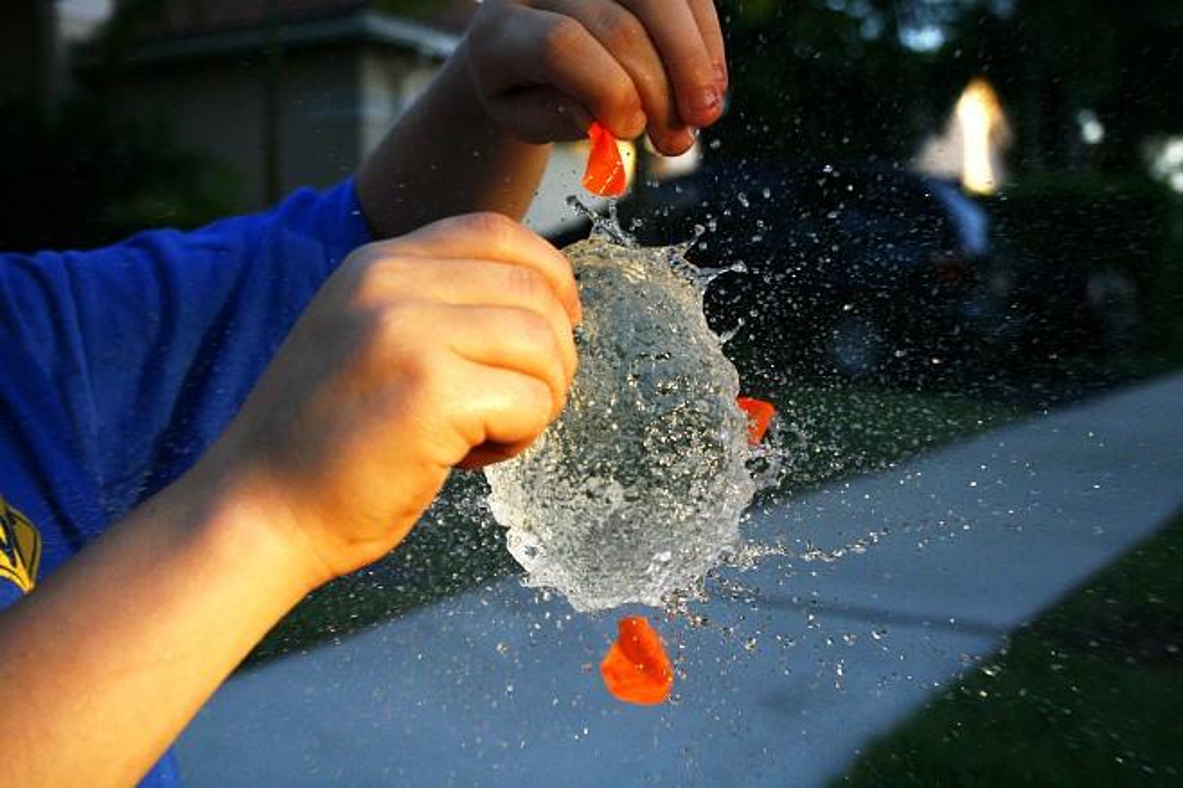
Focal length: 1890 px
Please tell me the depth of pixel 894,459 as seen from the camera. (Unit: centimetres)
72.3 centimetres
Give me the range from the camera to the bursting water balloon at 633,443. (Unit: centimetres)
48.3 centimetres
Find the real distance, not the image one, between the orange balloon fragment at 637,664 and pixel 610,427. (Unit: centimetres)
6.0 centimetres
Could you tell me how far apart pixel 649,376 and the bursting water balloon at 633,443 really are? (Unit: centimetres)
1.8 centimetres
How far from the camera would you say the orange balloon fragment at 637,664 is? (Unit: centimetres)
47.8 centimetres
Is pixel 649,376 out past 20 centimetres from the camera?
yes
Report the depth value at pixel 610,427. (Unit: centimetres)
48.1 centimetres
